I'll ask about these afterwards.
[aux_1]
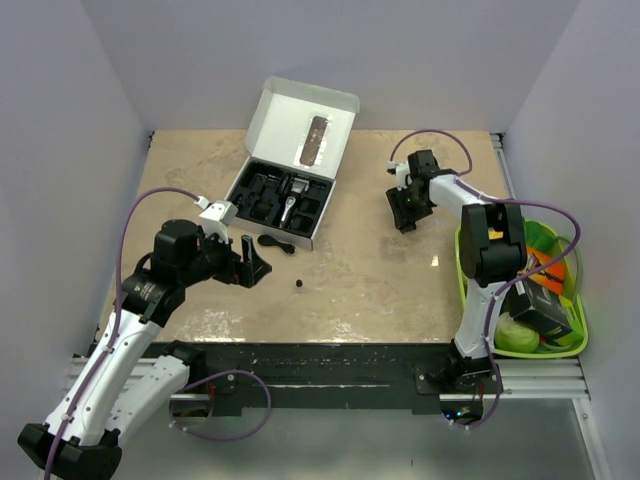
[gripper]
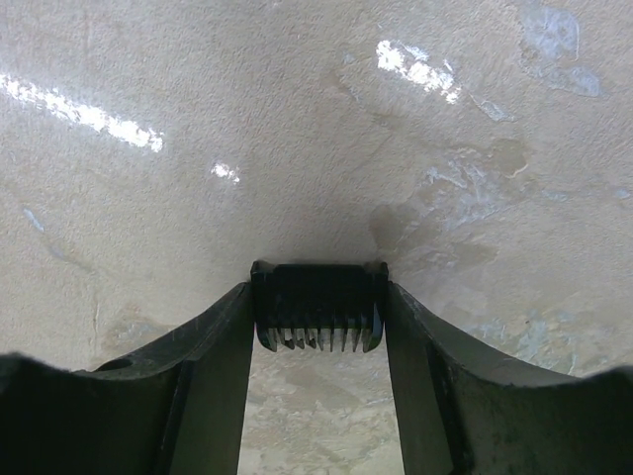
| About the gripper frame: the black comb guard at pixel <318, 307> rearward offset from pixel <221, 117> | 2.0cm |
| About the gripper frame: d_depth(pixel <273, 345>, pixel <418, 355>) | 7.0cm |
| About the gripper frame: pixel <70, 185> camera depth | 13.2cm |
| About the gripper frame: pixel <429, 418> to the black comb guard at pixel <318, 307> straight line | 6.9cm |
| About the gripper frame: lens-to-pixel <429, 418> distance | 7.8cm |
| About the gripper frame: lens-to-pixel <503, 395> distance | 4.8cm |
